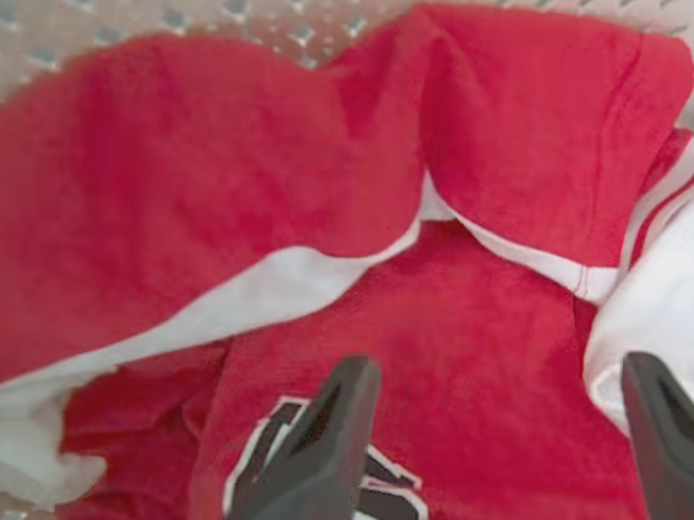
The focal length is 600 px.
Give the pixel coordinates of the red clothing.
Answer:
(191, 174)

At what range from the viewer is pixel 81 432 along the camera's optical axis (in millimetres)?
192

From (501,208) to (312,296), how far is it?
5.6 centimetres

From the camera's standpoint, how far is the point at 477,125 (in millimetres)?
153

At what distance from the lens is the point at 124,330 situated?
0.162m

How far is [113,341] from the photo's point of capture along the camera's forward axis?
16.1 cm

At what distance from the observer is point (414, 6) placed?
14.8 centimetres

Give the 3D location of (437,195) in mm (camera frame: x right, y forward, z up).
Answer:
(25, 165, 18)

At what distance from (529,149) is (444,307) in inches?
1.97

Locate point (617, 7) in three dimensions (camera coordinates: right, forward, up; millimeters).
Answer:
(68, 148, 65)

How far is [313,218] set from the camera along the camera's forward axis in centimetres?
15.9

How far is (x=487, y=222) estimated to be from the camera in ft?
0.527

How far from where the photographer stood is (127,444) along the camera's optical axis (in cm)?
19.7

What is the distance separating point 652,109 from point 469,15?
57mm
